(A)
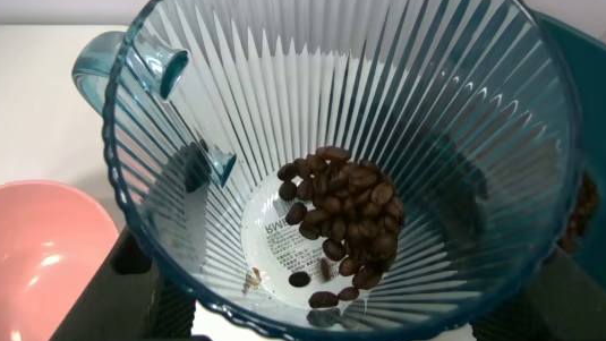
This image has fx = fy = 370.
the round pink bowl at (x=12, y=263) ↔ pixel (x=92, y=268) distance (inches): 2.2
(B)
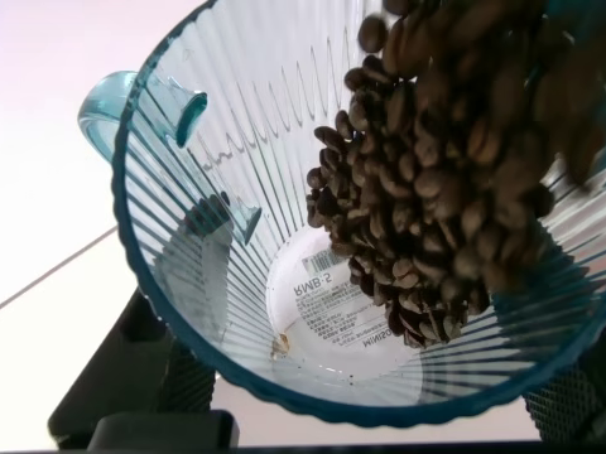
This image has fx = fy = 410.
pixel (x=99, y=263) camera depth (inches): 14.6
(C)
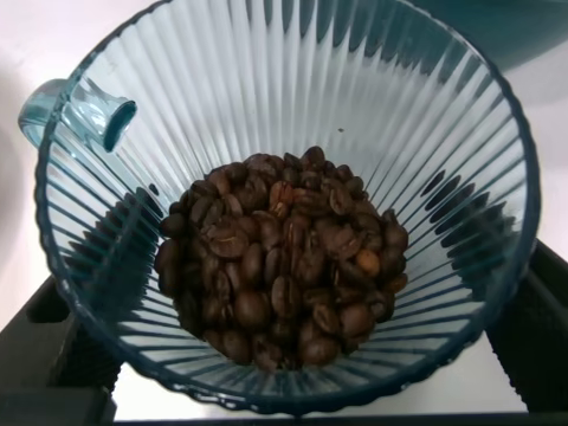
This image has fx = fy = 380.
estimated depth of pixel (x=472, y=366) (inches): 5.8
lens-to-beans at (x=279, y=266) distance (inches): 4.1
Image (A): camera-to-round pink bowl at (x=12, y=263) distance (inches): 10.3
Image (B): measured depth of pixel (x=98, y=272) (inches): 14.5
